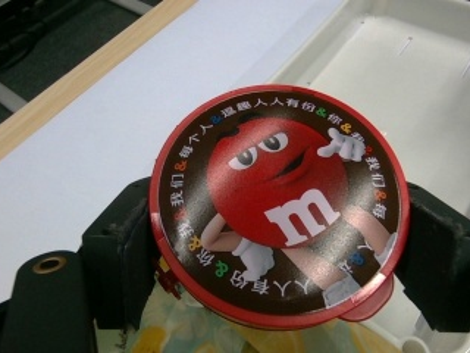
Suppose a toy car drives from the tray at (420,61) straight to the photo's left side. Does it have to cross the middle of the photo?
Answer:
yes
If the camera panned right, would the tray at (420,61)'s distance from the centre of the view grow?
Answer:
no
